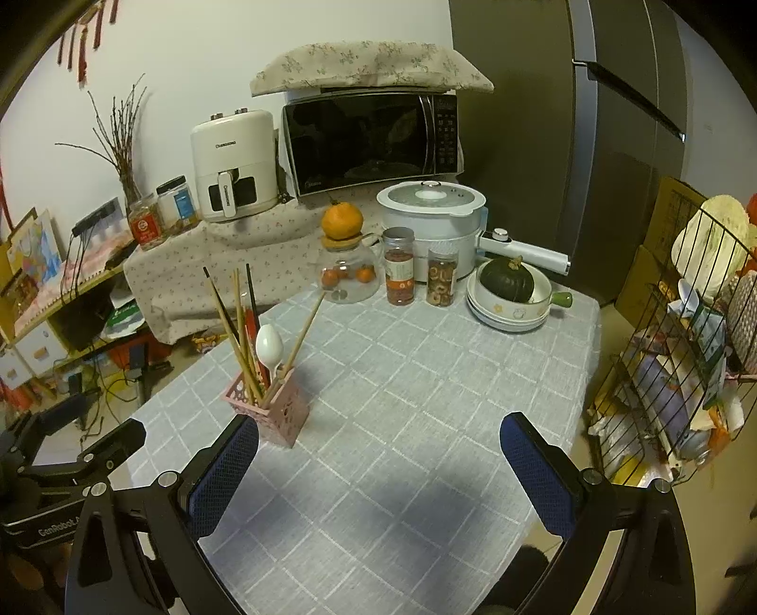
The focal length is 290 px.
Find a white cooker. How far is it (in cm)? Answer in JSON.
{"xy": [443, 212], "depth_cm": 49.7}
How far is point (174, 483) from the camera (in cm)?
6.1
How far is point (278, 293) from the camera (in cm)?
78.6
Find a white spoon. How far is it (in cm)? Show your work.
Location: (269, 347)
Edges: (269, 323), (269, 370)
Span in pixels = 370 - 323 = 47 px
Actual span ≈ 5.8 cm
Depth = focal length × actual span / span in pixels = 290 × 5.8 / 47 = 35.8 cm
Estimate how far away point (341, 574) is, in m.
0.245
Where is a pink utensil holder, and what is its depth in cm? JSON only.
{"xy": [279, 424], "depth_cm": 33.7}
